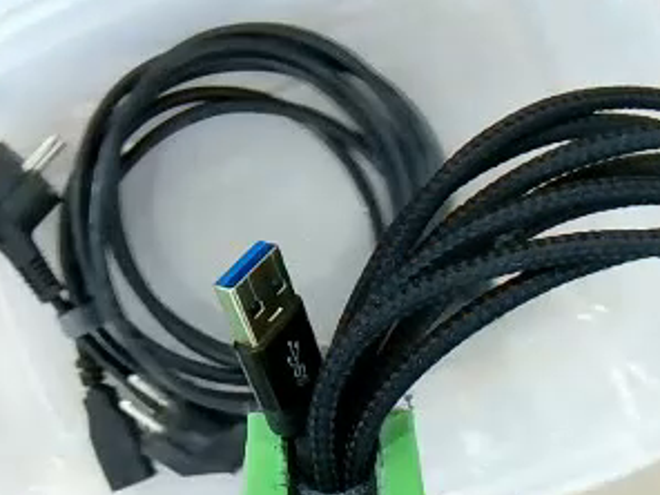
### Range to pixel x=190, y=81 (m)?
0.332 m

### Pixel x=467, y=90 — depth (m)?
0.338 m

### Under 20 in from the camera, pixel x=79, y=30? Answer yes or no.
yes

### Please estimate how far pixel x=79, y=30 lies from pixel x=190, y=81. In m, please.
0.064 m

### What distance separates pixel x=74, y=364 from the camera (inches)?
14.0 in

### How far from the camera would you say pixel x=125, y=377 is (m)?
0.336 m

